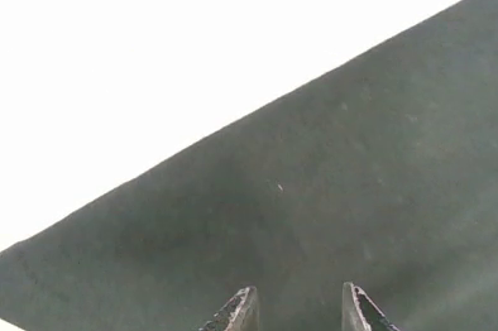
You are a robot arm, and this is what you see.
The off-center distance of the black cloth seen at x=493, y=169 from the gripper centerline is 3 inches to the right.
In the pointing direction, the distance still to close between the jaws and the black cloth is 2 inches.
